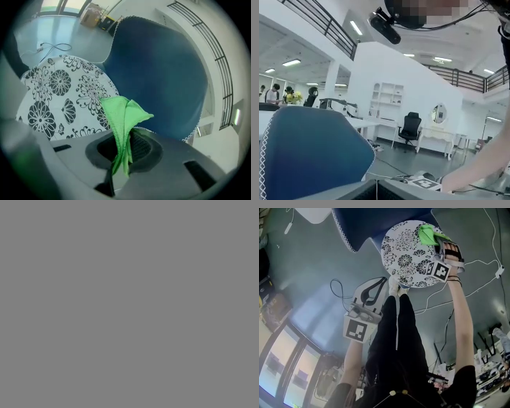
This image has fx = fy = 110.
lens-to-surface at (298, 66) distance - 4.08 m
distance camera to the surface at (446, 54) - 7.18 m
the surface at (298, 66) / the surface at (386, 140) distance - 4.92 m
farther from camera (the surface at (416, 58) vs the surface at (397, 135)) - the surface at (416, 58)
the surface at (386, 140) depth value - 3.28 m
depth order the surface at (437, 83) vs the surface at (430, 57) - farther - the surface at (430, 57)
